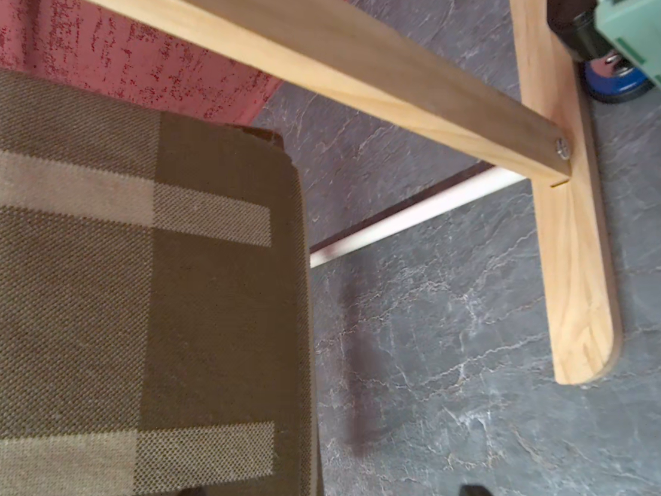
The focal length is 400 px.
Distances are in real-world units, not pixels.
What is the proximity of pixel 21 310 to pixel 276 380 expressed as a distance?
13.5 centimetres

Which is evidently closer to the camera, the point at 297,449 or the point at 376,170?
the point at 297,449

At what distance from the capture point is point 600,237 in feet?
0.668

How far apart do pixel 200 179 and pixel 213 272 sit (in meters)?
0.056

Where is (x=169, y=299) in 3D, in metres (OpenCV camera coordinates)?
(-0.091, 0.028, 0.226)

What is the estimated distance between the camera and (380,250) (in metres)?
0.354

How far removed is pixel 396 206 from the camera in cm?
34.5

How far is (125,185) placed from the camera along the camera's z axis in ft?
0.766

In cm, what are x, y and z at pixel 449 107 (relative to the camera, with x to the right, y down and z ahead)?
(4.8, -5.2, 16.9)

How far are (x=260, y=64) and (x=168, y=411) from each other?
169mm

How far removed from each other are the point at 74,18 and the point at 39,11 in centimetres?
3.6

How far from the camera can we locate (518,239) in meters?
0.251

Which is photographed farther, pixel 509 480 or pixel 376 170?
pixel 376 170

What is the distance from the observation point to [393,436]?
1.014 ft

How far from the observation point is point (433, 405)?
283 mm

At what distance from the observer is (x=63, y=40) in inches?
20.73

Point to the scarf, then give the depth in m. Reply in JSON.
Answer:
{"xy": [131, 315], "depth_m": 0.215}

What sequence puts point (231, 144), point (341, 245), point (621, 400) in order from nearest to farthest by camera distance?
point (621, 400) < point (231, 144) < point (341, 245)
